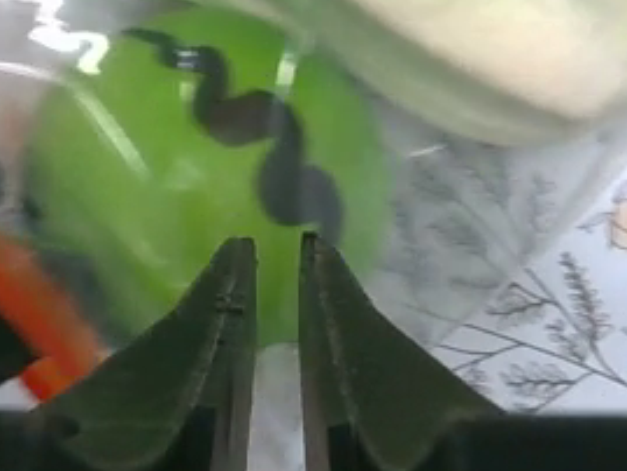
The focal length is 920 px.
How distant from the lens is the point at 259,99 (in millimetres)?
182

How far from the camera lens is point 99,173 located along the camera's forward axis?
0.594 ft

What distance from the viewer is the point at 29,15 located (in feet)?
0.842

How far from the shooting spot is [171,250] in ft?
0.591

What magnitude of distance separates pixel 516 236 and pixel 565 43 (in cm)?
8.5

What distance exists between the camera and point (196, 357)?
97 mm

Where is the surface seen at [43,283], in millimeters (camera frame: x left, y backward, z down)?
(48, -163, 8)

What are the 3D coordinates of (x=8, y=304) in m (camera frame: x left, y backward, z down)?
(0.052, -0.155, 0.011)

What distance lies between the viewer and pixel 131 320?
0.186 meters

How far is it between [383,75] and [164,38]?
46 mm

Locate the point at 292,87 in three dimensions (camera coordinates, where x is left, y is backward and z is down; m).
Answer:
(0.004, -0.185, -0.030)

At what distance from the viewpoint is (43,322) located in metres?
0.161

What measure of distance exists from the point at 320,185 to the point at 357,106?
0.020 meters

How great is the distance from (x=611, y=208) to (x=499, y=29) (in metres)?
0.092

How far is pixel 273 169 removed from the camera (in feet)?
0.595

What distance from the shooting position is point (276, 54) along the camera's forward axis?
0.609 feet

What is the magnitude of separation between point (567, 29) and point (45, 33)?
15.2 cm

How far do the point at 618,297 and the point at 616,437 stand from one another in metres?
0.227

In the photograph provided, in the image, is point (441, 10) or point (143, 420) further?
point (441, 10)
